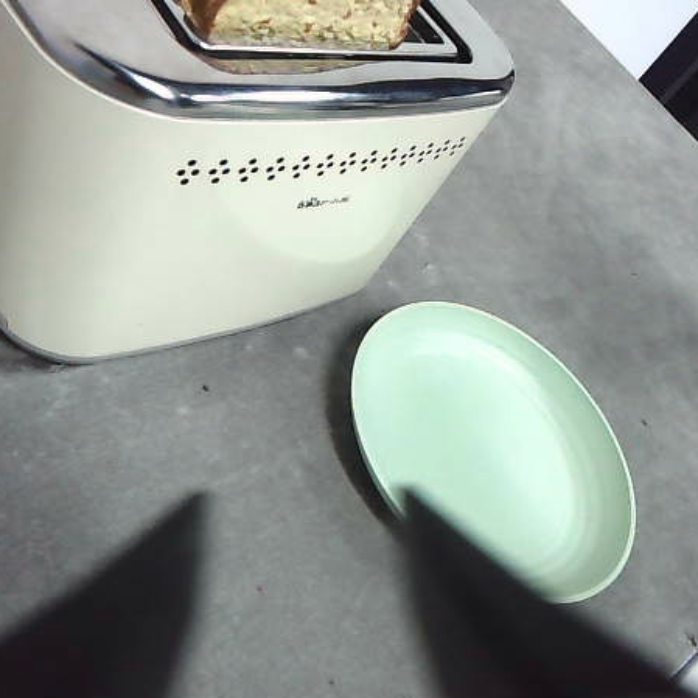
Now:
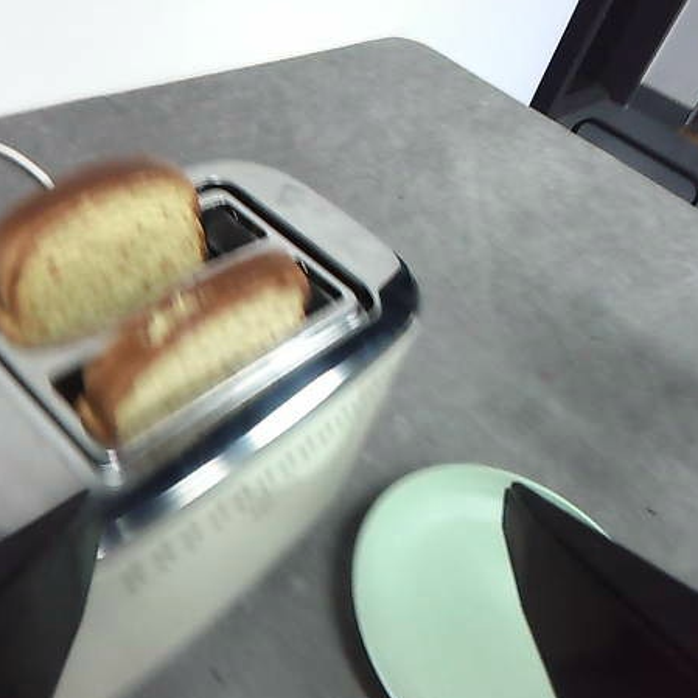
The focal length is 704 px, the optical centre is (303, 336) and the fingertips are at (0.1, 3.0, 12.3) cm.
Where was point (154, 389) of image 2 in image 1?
[258, 10]
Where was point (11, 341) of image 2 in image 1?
out of view
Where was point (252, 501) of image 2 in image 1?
[307, 178]
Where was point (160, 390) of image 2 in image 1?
[262, 17]
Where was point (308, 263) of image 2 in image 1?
[421, 11]
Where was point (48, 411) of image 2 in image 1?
out of view
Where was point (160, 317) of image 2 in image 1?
out of view
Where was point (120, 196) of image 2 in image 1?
out of view
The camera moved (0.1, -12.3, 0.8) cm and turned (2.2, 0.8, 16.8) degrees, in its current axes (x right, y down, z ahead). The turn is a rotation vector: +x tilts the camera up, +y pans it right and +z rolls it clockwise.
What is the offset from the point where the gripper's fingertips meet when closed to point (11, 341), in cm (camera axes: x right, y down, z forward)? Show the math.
In image 1: out of view, so can't triangulate
Depth by eye ~ 27.7 cm
Right of the camera = (x - centre x) * depth / focal length = (11 - 303) * 27.7 / 704 = -11.5 cm
Down from the camera = (y - centre y) * depth / focal length = (341 - 336) * 27.7 / 704 = 0.2 cm
Offset = (right, down, depth) - fingertips = (-11.5, 0.2, 27.7) - (0.1, 3.0, 12.3) = (-11.6, -2.8, 15.4) cm
If I closed now, would that point be between the fingertips? no
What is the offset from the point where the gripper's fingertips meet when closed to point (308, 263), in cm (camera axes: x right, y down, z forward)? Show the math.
In image 1: (421, 11)
Lens distortion: small
Without the rotation = (421, 11) rotated by (-2.2, -0.8, -16.8) degrees = (316, 25)
Shift in y = 25 - 263 = -238 px
Pixels from centre = 25 - 336 = -311 px
Depth = (focal length * move down - pixels from centre * move ahead) / shift = (704 * (-12.3) - (-311) * 0.8) / (-238) = (-8659.2 - (-248.8)) / (-238) = -8410.4 / (-238) = 35.3 cm
Right of the camera = (x - centre x) * depth / focal length = (308 - 303) * 35.3 / 704 = 0.3 cm
Down from the camera = (y - centre y) * depth / focal length = (263 - 336) * 35.3 / 704 = -3.7 cm
Offset = (right, down, depth) - fingertips = (0.3, -3.7, 35.3) - (0.1, 3.0, 12.3) = (0.2, -6.7, 23.0) cm
If I closed now, would that point be between the fingertips? no
